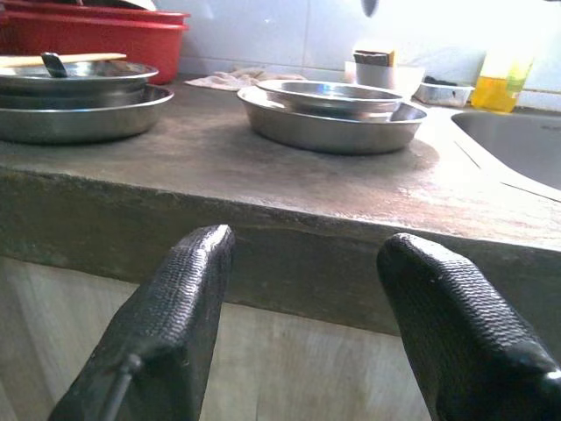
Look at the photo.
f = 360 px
- What's the camera depth reading for pixel (14, 244)?
- Roughly 26.1 cm
- What's the distance from my viewpoint to pixel (508, 217)?
- Roughly 21.6 cm
- depth of pixel (199, 239)
- Roughly 8.4 cm
- Tell me which of pixel (252, 200) and pixel (392, 144) is more distant from the lens.
- Pixel (392, 144)
- How far are pixel (252, 200) and pixel (14, 244) from each other?
- Roughly 18.9 cm
- What's the distance to pixel (102, 142) from the camera position?
- Roughly 29.3 cm
- For this image, determine the depth of pixel (173, 147).
- Roughly 29.3 cm
